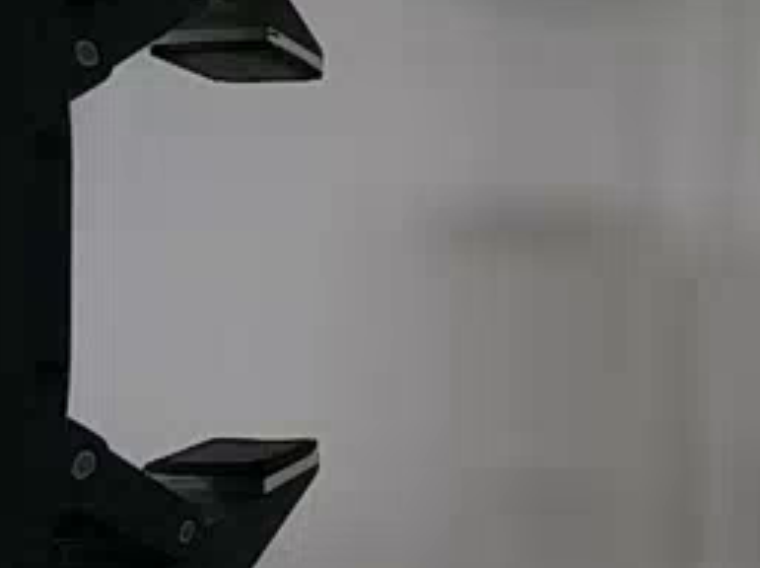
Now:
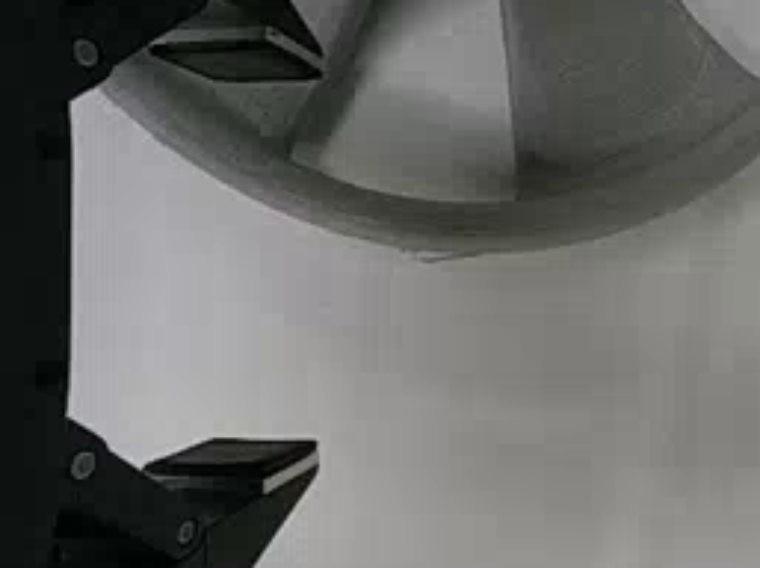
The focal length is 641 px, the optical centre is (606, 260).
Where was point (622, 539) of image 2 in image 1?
[692, 165]
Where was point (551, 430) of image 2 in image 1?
[610, 56]
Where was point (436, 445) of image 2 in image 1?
[498, 76]
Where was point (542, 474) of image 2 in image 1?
[605, 100]
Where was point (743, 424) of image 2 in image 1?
out of view
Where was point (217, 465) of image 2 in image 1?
on the gripper
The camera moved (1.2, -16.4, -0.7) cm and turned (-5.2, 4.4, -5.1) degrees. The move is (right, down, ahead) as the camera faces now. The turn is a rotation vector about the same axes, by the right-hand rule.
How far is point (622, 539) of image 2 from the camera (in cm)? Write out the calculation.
Same point in image 1: (692, 165)
Lens distortion: small
Without the rotation = (692, 165) rotated by (5.2, -4.4, 5.1) degrees = (654, 112)
Disparity in y = 112 - 539 = -427 px
Pixels from centre = 112 - 260 = -148 px
Depth = (focal length × move down - pixels from centre × move ahead) / disparity = (641 × (-16.4) - (-148) × (-0.7)) / (-427) = (-10512.4 - 103.6) / (-427) = -10616 / (-427) = 24.9 cm
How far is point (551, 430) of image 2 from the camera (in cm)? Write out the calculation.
Same point in image 1: (610, 56)
Lens distortion: small
Without the rotation = (610, 56) rotated by (5.2, -4.4, 5.1) degrees = (581, -11)
Disparity in y = -11 - 430 = -441 px
Pixels from centre = -11 - 260 = -271 px
Depth = (focal length × move down - pixels from centre × move ahead) / disparity = (641 × (-16.4) - (-271) × (-0.7)) / (-441) = (-10512.4 - 189.7) / (-441) = -10702.1 / (-441) = 24.3 cm
